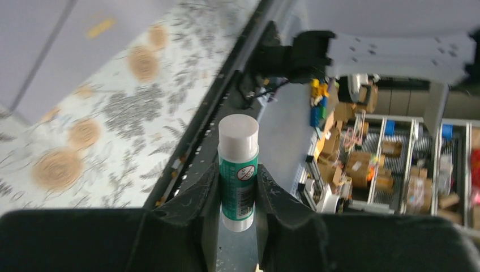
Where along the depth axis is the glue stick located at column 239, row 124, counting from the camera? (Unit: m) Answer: 0.109 meters
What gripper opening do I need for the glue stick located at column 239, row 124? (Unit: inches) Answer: 0.7 inches
